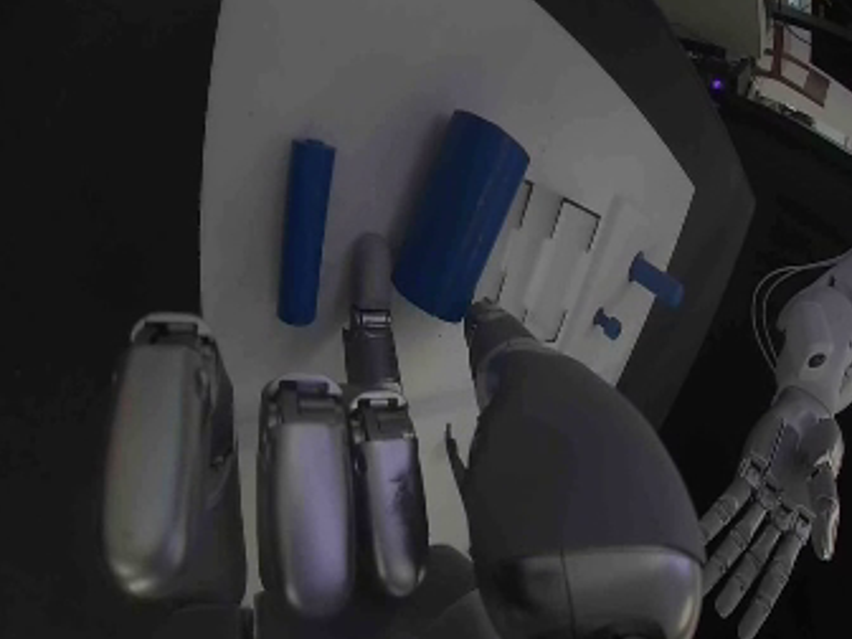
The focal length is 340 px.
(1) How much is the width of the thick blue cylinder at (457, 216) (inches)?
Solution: 1.3
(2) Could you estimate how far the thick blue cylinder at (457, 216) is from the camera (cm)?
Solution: 11.3
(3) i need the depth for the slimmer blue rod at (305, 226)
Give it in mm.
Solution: 103
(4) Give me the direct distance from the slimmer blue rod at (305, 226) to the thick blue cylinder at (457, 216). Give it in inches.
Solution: 2.0
